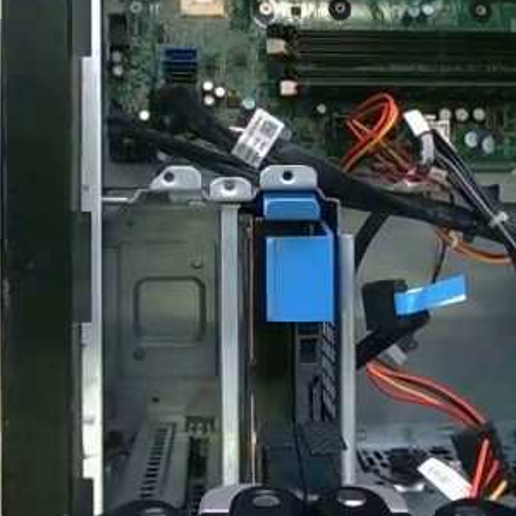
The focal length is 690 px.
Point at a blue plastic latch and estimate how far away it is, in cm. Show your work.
Pixel: (300, 260)
Endpoints: (300, 236), (300, 322)
Span in pixels = 322 - 236 = 86 px
True span ≈ 2.6 cm
Distance = focal length * true span / span in pixels = 690 * 2.6 / 86 = 20.9 cm
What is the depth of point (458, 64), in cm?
35.0
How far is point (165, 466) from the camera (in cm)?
28.5
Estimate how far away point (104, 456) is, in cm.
19.7
